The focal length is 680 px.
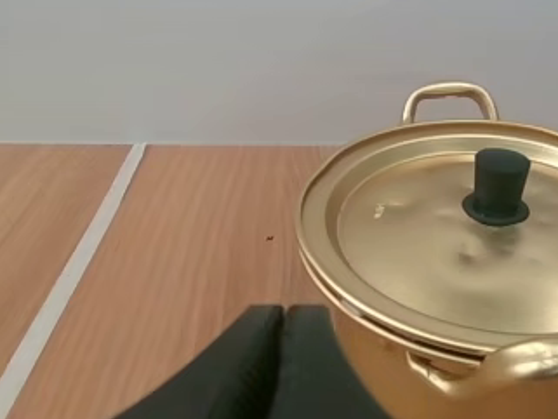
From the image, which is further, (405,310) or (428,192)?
(428,192)

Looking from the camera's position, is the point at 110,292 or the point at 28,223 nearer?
the point at 110,292

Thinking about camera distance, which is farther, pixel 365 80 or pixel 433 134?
pixel 365 80

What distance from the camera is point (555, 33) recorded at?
0.429 m

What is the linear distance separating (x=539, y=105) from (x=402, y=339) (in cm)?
29.7

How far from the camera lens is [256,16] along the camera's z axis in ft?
1.463

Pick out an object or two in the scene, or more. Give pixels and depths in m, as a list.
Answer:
- pot [504, 325]: 0.225 m

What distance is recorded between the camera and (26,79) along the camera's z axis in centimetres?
48.8

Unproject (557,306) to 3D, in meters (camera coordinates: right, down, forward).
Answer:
(0.098, 0.034, 0.230)

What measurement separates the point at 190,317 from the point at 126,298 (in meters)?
0.038

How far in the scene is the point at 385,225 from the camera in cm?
27.9

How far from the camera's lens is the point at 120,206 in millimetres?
438

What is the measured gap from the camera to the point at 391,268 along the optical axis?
0.255 metres

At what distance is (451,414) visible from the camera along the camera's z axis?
0.801 ft

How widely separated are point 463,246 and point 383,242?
32 mm

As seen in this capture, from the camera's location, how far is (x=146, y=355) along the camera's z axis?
0.326 meters

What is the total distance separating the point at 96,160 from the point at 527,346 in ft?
1.201

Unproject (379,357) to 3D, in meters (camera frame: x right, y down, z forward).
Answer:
(0.037, 0.054, 0.247)
